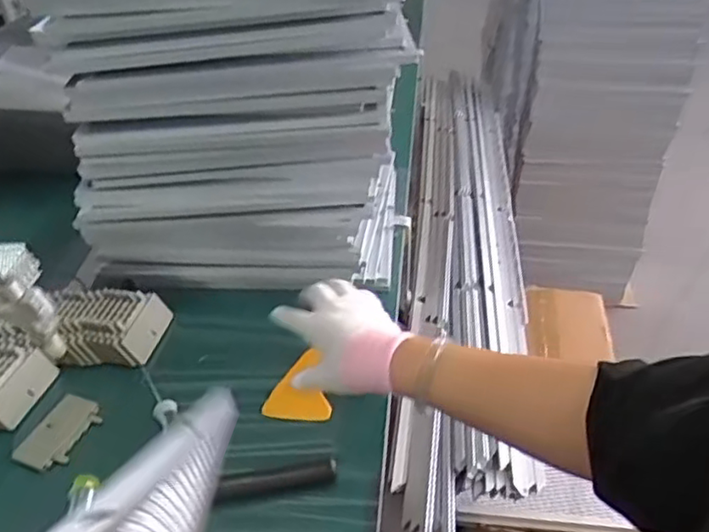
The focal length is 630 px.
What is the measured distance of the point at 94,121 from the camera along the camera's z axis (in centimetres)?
66.2

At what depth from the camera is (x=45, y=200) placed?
117.1cm

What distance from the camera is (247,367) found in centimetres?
88.8

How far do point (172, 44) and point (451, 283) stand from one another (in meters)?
0.57

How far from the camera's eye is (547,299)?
1.31 m

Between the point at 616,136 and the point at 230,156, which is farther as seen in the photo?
the point at 616,136

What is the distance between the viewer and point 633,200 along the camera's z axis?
1600mm

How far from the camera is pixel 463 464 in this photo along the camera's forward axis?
0.78 metres

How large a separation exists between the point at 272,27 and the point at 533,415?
1.404ft

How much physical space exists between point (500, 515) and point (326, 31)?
0.69 metres

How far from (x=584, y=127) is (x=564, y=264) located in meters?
0.41

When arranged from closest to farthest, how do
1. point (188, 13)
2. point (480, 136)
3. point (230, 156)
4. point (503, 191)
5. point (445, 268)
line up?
1. point (188, 13)
2. point (230, 156)
3. point (445, 268)
4. point (503, 191)
5. point (480, 136)

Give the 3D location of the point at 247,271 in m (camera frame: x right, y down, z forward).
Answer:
(-0.133, 0.007, 0.784)

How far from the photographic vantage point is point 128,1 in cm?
59.2

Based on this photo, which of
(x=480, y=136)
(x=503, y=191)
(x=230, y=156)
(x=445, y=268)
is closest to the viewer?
(x=230, y=156)

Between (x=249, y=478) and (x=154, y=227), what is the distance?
1.047ft

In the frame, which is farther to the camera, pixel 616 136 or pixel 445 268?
pixel 616 136

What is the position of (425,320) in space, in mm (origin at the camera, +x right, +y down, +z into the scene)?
(109, 84, 976)

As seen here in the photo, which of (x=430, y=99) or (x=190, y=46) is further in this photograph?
(x=430, y=99)

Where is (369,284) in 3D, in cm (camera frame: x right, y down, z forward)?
(1.9, 2.3, 78.8)

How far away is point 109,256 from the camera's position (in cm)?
78.5

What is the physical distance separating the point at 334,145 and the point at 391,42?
120 millimetres

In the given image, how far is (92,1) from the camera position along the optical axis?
0.59 meters
